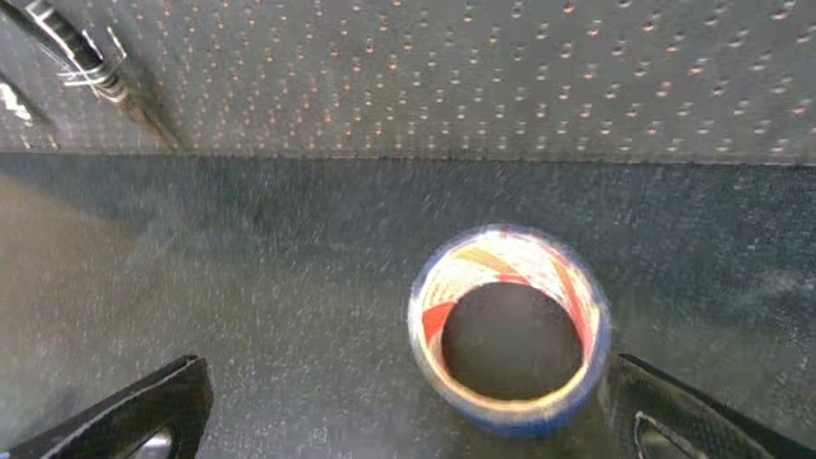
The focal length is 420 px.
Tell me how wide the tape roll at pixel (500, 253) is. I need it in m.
0.094 metres

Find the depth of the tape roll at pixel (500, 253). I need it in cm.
22.2 centimetres

